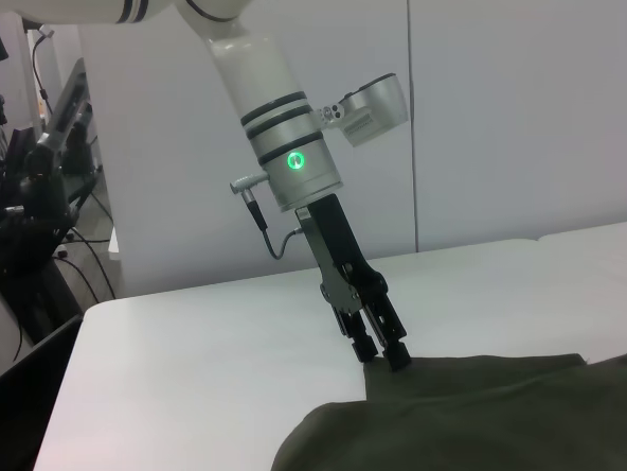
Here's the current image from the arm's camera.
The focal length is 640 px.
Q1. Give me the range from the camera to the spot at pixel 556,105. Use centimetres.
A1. The camera is 87.9 cm from the spot at pixel 556,105.

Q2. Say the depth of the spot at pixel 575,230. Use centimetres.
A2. Looks like 92.3 cm.

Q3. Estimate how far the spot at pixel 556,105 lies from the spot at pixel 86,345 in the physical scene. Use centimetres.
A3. 67.1 cm

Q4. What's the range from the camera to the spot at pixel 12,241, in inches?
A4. 62.7 in from the camera.

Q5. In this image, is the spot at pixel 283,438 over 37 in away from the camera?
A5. nope

